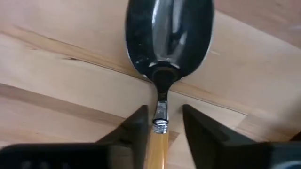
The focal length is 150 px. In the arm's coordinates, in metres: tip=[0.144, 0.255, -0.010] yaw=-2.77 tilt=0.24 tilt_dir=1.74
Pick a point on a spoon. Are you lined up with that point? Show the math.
Spoon: at (169, 37)
Going straight down, the gripper lands at: (166, 111)
Gap right in the image ≈ -0.002 m
Gap up in the image ≈ 0.052 m
Image right, in the arm's axes = (cos(yaw), sin(yaw)) = (cos(-2.77), sin(-2.77)) = (-0.932, -0.363)
Image up, in the arm's axes = (-sin(yaw), cos(yaw)) = (0.363, -0.932)
Move = gap right · image right + gap up · image up = -0.002 · (-0.932, -0.363) + 0.052 · (0.363, -0.932) = (0.021, -0.048) m
New position = tip + move = (0.144, 0.255) + (0.021, -0.048) = (0.165, 0.207) m
Distance to move = √(0.021² + (-0.048)²) = 0.052 m
Lined up (within 0.02 m)? 0.052 ≥ 0.02, so no
